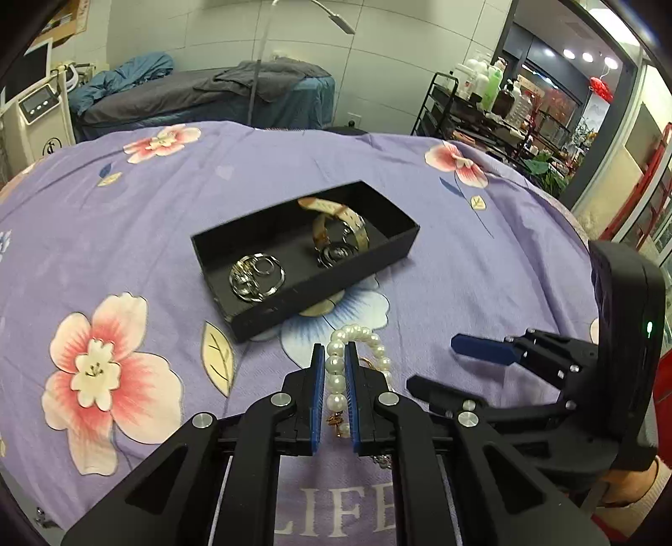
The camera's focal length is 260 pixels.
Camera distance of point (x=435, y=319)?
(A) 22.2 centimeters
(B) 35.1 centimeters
A
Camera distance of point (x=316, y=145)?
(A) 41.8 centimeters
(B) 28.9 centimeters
A
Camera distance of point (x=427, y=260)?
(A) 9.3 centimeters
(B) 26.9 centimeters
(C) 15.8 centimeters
B
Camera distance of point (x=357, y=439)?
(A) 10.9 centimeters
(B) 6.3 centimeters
B
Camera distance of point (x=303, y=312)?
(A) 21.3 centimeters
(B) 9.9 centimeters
A
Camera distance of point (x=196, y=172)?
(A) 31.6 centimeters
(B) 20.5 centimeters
A
